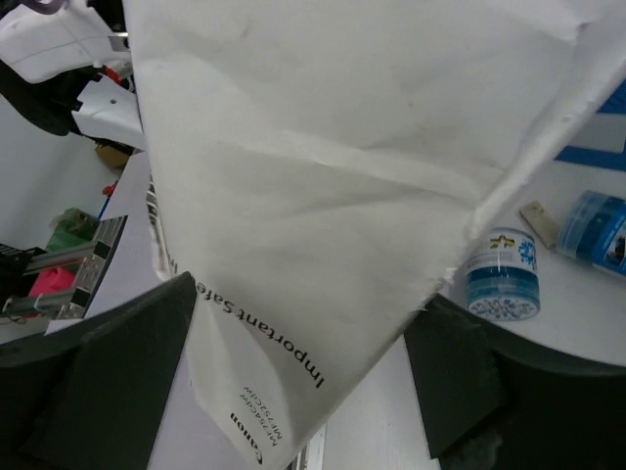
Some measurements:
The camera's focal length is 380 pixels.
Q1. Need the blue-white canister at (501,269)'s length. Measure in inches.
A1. Roughly 3.6 inches

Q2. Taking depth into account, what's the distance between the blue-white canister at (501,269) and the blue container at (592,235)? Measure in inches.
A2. Roughly 3.2 inches

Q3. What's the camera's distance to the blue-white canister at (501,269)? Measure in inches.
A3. Roughly 13.5 inches

